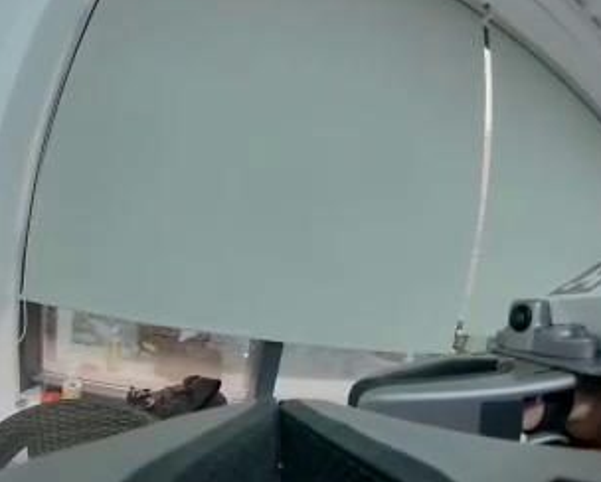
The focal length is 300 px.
Operator: What's the depth to the surface at [200, 261]?
A: 54.2cm
B: 95.8cm
C: 30.7cm
Robot: B
Operator: What's the depth to the surface at [287, 297]?
A: 61.1cm
B: 104.6cm
Robot: B
Operator: What's the depth to the surface at [271, 22]?
A: 63.5cm
B: 101.9cm
Robot: B
Operator: What's the depth to the surface at [378, 143]?
A: 371.8cm
B: 206.7cm
C: 114.9cm
D: 669.0cm
Robot: C
